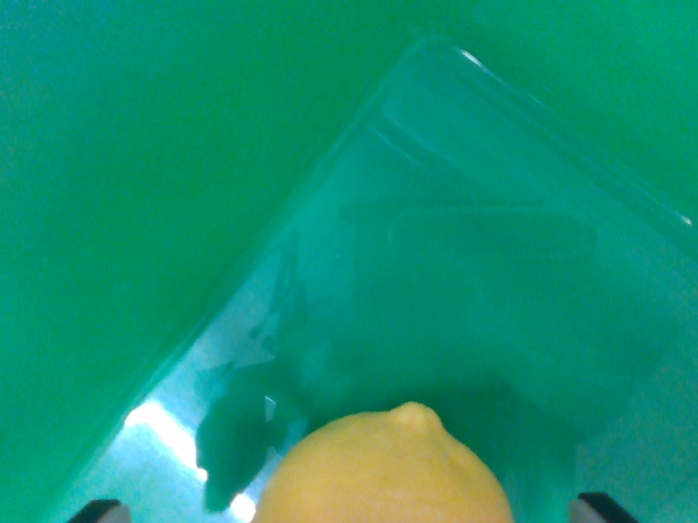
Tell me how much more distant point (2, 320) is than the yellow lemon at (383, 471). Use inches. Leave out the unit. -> 1.7
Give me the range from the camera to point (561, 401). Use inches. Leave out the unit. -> 6.2
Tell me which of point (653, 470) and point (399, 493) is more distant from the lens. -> point (653, 470)
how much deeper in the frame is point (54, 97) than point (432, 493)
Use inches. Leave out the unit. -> 1.7
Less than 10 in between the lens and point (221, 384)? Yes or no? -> Yes.
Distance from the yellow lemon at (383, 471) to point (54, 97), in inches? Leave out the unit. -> 4.5
